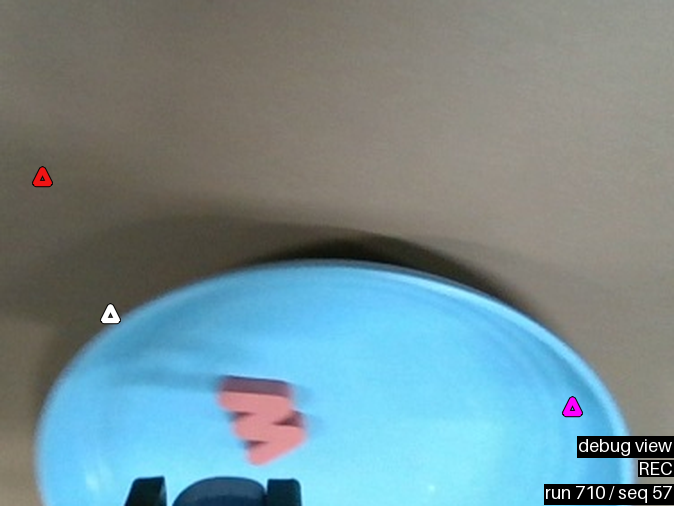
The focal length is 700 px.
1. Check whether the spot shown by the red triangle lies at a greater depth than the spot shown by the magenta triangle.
no
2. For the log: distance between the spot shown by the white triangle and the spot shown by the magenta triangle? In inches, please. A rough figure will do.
My estimate is 6 in.
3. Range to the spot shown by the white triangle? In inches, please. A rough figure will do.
9 in or so.
